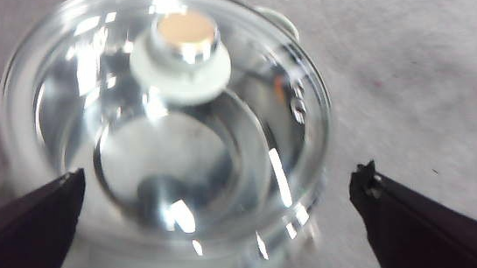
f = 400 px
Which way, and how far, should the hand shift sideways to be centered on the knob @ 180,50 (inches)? Approximately 1 in left.
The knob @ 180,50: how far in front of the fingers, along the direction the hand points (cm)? About 13 cm.
